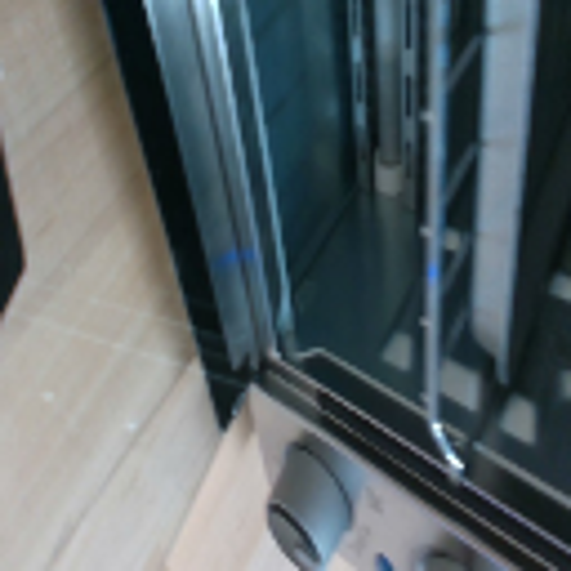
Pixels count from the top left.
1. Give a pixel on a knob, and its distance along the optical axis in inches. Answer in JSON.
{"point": [314, 497], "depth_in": 9}
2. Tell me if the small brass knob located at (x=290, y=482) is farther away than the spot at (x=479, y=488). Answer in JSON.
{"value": null}
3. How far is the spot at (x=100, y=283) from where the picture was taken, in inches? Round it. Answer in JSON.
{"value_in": 7}
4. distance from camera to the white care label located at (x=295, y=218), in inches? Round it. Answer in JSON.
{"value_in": null}
